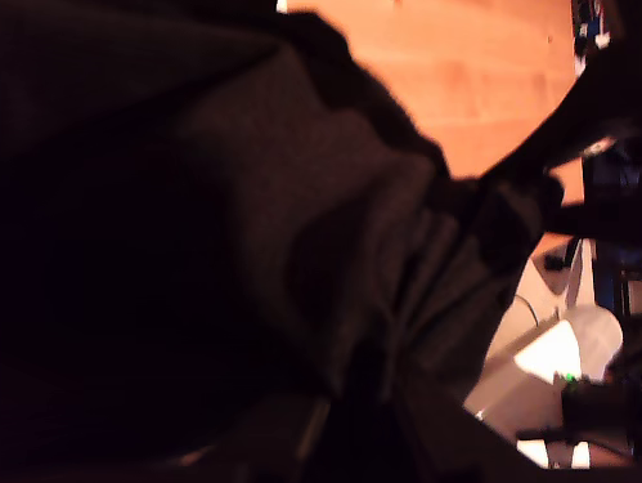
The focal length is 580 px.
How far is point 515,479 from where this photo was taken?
5.6 cm

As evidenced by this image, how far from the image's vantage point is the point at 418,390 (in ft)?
0.332

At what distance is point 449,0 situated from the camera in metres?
0.429

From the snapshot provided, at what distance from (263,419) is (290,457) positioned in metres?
0.013

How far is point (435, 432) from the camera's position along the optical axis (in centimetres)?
8.7

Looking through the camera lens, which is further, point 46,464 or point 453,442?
point 46,464

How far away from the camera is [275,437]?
0.288 feet

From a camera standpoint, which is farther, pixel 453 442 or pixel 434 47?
pixel 434 47

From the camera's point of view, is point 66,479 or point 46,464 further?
point 46,464

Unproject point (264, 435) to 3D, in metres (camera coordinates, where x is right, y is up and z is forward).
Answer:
(-0.008, -0.029, 0.089)

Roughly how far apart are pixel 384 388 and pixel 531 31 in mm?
514

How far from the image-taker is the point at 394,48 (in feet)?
1.244

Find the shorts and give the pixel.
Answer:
[178, 233]

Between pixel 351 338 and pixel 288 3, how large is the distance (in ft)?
0.805

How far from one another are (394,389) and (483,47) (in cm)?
42.3

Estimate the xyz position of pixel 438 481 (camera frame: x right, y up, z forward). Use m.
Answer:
(0.015, -0.031, 0.075)

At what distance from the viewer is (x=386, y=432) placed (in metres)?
0.100

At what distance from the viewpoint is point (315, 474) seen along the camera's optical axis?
92 millimetres
